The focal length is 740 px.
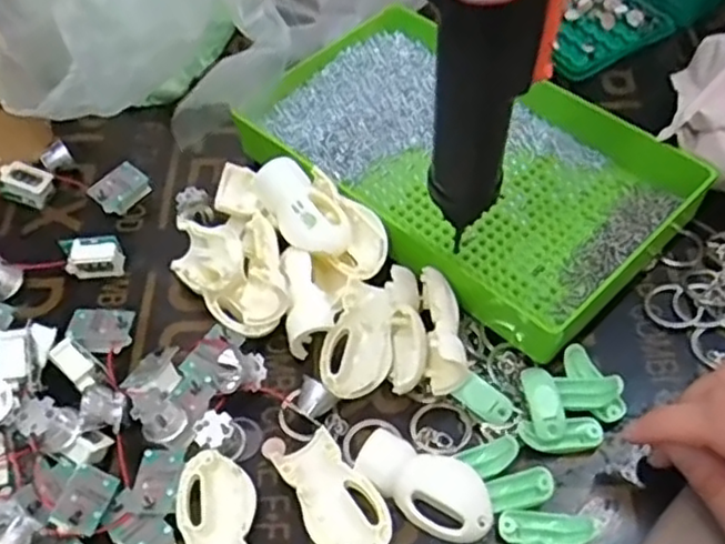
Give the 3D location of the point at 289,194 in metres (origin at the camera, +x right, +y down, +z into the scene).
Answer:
(-0.040, -0.041, 0.406)

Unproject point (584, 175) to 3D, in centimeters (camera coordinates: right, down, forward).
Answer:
(13.2, -5.6, 44.6)

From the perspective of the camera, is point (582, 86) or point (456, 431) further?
point (582, 86)

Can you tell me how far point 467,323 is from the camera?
38.9cm

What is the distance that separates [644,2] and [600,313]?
0.880 feet

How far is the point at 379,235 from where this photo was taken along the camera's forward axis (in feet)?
1.301

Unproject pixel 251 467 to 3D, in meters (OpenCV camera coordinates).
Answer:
(-0.054, 0.096, 0.355)

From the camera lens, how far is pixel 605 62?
51.7 cm

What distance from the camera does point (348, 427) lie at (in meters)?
0.363

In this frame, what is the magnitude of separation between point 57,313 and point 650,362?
32.6cm

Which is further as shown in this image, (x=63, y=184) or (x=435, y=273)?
(x=63, y=184)

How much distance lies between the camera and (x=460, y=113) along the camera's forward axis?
31.2 centimetres

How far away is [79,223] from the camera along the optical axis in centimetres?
45.9

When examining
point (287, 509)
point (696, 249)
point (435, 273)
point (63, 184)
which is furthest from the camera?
point (63, 184)

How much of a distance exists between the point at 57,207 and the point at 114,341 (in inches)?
5.28

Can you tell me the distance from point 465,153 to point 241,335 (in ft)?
0.487

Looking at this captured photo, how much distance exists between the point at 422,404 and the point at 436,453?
0.092 ft

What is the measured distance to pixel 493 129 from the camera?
0.315 m

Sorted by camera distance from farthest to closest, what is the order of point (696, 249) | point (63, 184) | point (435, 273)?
point (63, 184) → point (696, 249) → point (435, 273)

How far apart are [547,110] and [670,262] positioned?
12.1 cm

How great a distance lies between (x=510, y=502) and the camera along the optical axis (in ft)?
1.075

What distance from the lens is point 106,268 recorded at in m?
0.425

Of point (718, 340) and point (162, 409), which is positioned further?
point (718, 340)
